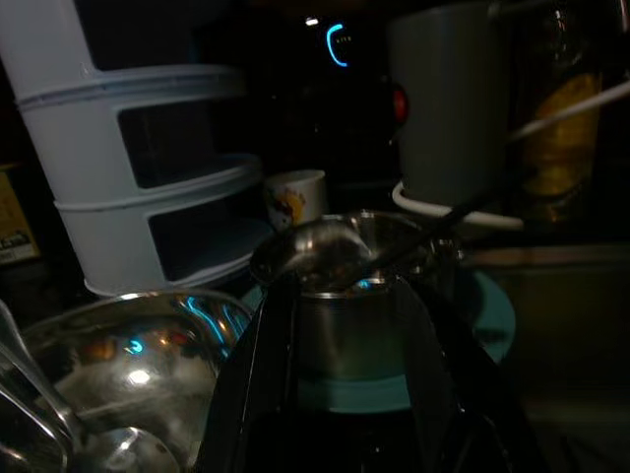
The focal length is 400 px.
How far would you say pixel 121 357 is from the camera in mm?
213

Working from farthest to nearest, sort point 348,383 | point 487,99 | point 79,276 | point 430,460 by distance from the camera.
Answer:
point 79,276 > point 487,99 > point 348,383 > point 430,460

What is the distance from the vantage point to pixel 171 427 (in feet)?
0.611

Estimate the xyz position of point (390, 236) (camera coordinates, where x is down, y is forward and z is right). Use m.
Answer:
(0.007, 0.339, 0.065)

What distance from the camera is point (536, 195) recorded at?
1.588ft

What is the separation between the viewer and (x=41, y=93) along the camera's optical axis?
357 mm

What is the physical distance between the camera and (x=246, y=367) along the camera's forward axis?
2.88 inches

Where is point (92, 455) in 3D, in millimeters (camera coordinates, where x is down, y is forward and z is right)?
(102, 178, -100)

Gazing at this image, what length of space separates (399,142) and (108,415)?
1.274 feet

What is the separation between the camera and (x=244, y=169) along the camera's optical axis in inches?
17.33

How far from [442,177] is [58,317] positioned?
36.3cm

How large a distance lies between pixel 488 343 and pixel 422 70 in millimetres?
274

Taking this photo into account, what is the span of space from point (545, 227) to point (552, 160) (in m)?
0.079

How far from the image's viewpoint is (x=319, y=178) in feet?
1.688

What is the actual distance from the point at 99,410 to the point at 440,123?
0.374 metres

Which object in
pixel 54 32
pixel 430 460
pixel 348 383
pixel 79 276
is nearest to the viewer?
pixel 430 460

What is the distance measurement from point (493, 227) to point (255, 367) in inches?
15.40

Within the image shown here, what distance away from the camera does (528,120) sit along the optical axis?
46.3 centimetres

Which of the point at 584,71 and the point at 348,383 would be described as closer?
the point at 348,383

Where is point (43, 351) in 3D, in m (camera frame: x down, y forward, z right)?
(0.067, 0.214, -0.146)

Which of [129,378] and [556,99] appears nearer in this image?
[129,378]

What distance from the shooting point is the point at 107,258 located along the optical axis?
1.333 ft

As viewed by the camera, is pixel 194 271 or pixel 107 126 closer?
pixel 107 126
